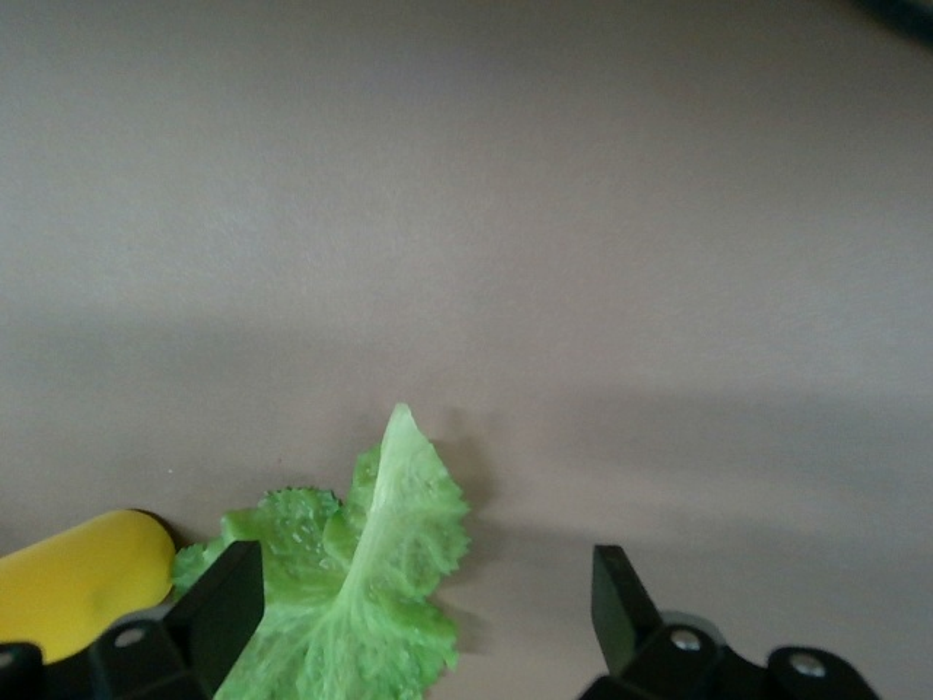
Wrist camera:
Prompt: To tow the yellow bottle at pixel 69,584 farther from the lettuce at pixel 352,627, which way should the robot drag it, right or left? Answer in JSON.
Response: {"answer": "left"}

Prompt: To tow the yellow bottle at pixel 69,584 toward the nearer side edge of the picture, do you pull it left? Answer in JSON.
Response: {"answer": "yes"}

